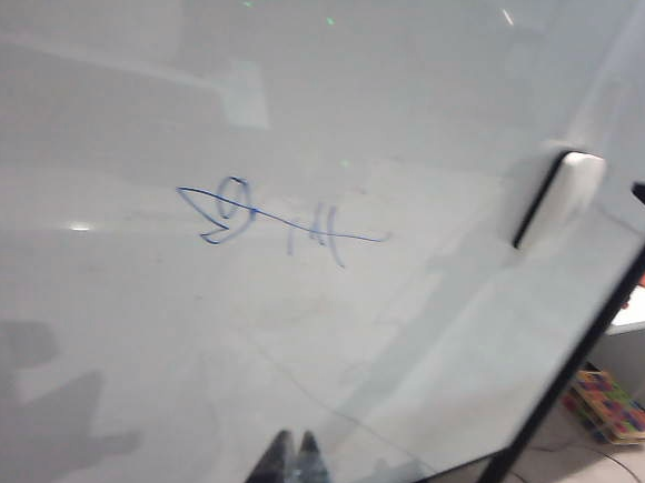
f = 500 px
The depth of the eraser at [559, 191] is 0.532 metres.
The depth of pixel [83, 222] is 0.323 metres.
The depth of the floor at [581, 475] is 1.439 metres.
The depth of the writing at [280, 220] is 0.395 metres.
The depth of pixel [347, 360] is 0.530 metres.
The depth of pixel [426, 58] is 0.384 metres.
